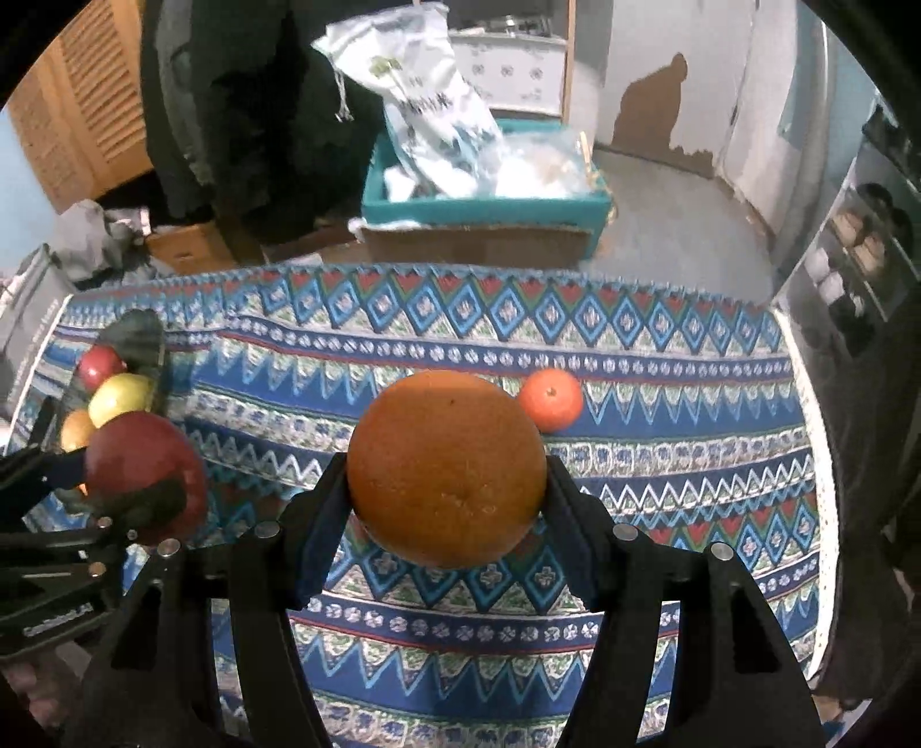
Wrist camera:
Estimate where the red apple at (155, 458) is relative to the camera in 3D, returning x, y, z in cm with axes x forward, y left, z up.
[12.1, 13.5, -4.0]
